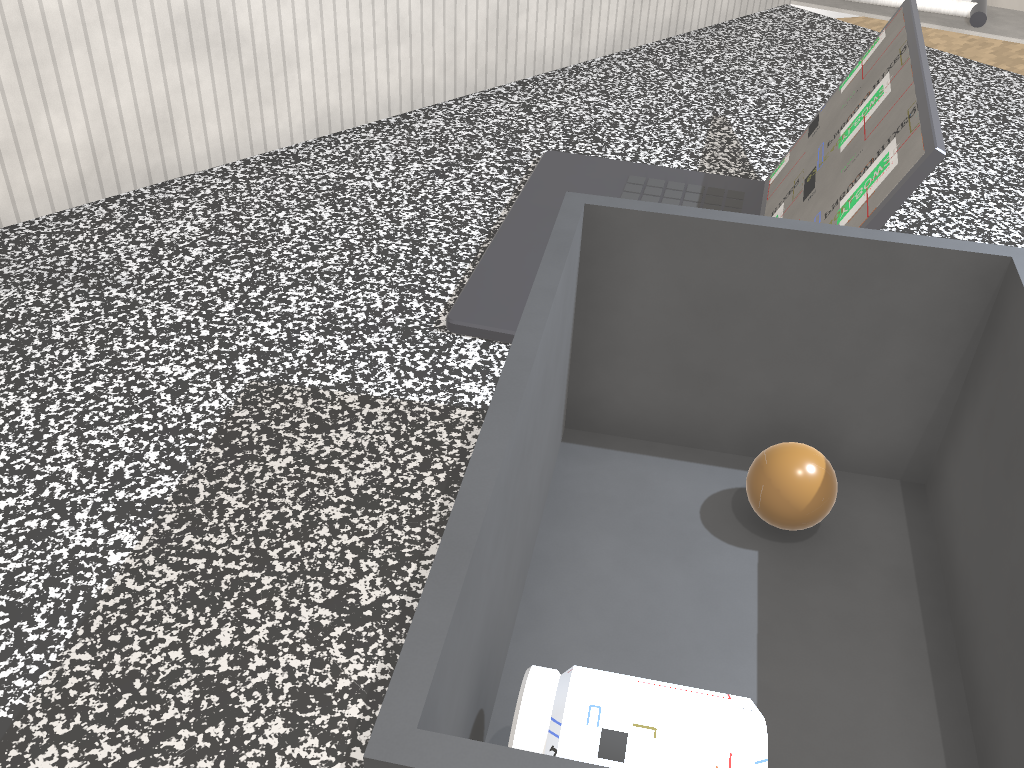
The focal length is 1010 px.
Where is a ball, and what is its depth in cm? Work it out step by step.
Position in the image: (791, 486)
Endpoints: (759, 454), (823, 517)
Span in pixels = √((823 − 759)² + (517 − 454)²) = 90 px
Actual span ≈ 5.1 cm
Depth = focal length × actual span ÷ span in pixels = 1010 × 5.1 ÷ 90 = 57.2 cm
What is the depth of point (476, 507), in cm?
37.7
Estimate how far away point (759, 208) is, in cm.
93.4
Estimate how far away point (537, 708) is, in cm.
41.3
